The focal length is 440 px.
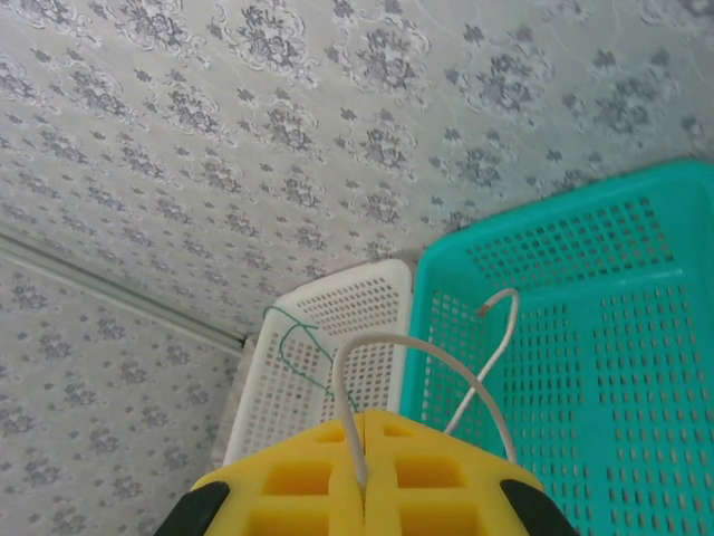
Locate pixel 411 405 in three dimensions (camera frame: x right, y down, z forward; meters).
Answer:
(0.047, 0.123, 0.388)

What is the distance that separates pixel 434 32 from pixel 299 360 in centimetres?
47.1

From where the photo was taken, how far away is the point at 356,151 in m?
0.394

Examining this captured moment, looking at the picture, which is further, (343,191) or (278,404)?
(278,404)

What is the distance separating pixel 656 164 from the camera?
345 millimetres

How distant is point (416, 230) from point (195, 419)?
0.609 meters

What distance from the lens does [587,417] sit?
37.9cm

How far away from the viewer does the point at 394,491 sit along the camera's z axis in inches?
2.39

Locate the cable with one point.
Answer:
(424, 345)

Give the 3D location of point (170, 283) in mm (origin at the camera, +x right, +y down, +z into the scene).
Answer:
(-322, 25, 741)

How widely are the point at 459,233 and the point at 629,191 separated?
155 mm

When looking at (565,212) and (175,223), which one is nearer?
(565,212)

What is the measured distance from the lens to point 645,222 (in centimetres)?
36.0

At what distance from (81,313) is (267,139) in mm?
544

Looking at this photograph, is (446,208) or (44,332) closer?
(446,208)

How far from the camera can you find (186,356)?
2.772 feet

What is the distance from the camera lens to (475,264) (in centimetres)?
45.9

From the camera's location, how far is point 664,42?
10.51 inches
